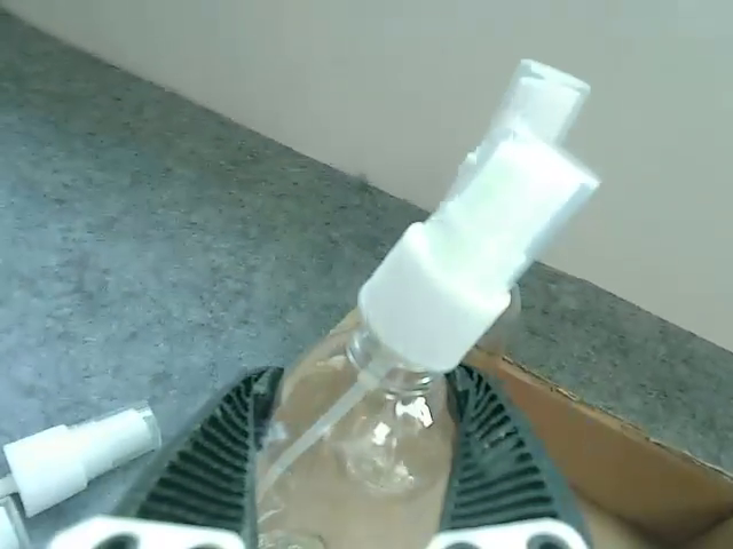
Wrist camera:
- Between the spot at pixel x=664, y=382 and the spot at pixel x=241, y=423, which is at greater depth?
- the spot at pixel x=664, y=382
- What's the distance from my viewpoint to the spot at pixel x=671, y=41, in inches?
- about 9.8 inches
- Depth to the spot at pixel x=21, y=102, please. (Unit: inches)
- about 13.7 inches
